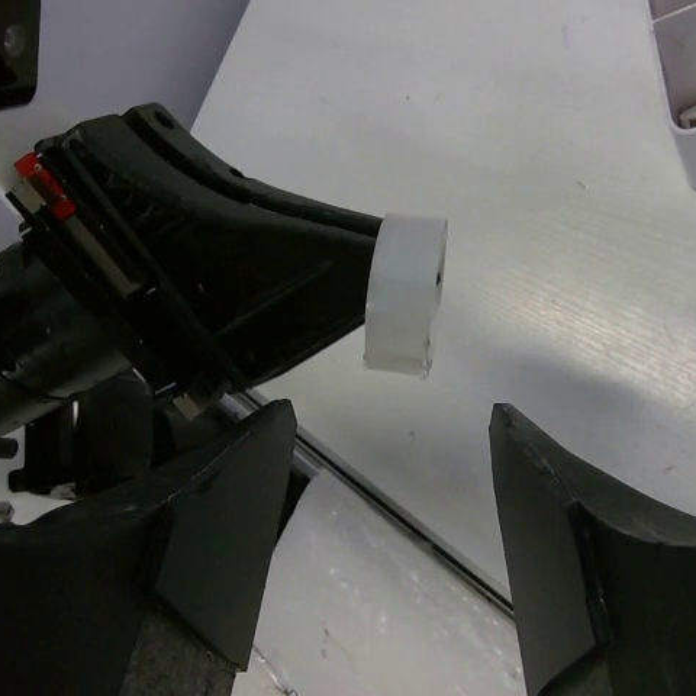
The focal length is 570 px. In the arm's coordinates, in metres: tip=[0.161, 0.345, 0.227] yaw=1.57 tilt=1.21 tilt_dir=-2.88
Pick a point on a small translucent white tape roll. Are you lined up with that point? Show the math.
Small translucent white tape roll: at (406, 271)
Spot straight below the gripper: (609, 457)
Offset right in the picture ≈ -0.007 m
Offset up in the picture ≈ 0.048 m
Picture right, in the arm's axes = (cos(yaw), sin(yaw)) = (cos(1.57), sin(1.57)) = (0.001, 1.000)
Picture up, in the arm's axes = (-sin(yaw), cos(yaw)) = (-1.000, 0.001)
Move = offset right × picture right + offset up × picture up = -0.007 × (0.001, 1.000) + 0.048 × (-1.000, 0.001) = (-0.048, -0.007) m
New position = tip + move = (0.161, 0.345) + (-0.048, -0.007) = (0.113, 0.338) m
Length of the move = √((-0.048)² + (-0.007)²) = 0.049 m
Lined up (within 0.02 m)? 0.049 ≥ 0.02, so no
